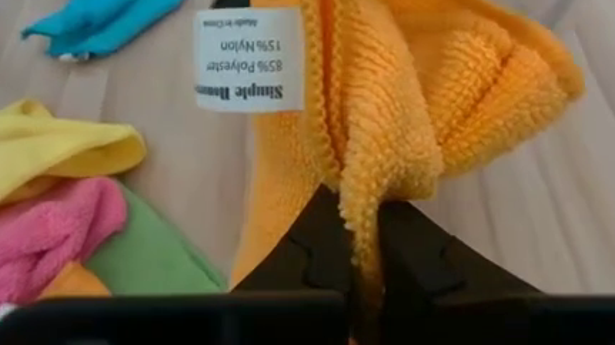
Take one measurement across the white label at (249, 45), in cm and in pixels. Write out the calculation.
Real size ≈ 2.1 cm
Edges: (249, 7), (249, 111)
Apparent size = 111 - 7 = 104 px
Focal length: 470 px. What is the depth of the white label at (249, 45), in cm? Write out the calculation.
Depth = focal length × real size / apparent size = 470 × 2.1 / 104 = 9.5 cm
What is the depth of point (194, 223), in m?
0.328
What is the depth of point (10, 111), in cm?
39.3
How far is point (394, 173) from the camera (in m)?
0.086
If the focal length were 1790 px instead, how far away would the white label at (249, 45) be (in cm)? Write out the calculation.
Depth = focal length × real size / apparent size = 1790 × 2.1 / 104 = 36.1 cm
